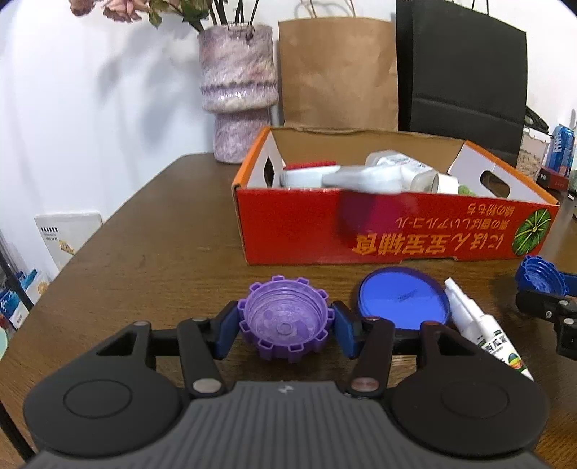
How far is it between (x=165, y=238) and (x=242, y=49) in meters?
0.291

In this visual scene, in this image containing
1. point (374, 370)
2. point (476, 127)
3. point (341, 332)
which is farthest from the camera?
point (476, 127)

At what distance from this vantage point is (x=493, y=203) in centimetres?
17.1

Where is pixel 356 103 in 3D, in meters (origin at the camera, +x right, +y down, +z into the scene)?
(0.115, -0.226, 0.392)

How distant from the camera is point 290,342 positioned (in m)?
0.131

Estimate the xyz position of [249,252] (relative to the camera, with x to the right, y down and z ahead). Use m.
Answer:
(-0.030, 0.009, 0.212)

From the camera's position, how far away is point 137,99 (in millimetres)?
474

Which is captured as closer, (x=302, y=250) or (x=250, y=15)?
(x=302, y=250)

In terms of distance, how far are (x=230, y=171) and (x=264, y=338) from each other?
0.335 metres

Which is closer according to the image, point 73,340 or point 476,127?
point 73,340

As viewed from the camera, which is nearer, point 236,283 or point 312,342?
point 312,342

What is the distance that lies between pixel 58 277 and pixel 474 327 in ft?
1.201

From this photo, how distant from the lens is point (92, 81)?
43.8 centimetres

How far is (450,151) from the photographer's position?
36.0 cm

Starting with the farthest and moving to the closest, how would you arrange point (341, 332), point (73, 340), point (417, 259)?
point (417, 259)
point (73, 340)
point (341, 332)

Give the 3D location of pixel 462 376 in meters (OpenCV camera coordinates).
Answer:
(0.047, 0.036, 0.054)

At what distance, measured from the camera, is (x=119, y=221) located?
29.5 centimetres

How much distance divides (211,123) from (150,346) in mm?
519

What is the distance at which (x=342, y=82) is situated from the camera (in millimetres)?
381

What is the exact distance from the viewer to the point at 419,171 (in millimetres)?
282

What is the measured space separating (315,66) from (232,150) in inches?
7.96

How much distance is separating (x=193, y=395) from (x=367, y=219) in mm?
163

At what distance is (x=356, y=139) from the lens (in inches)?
14.43
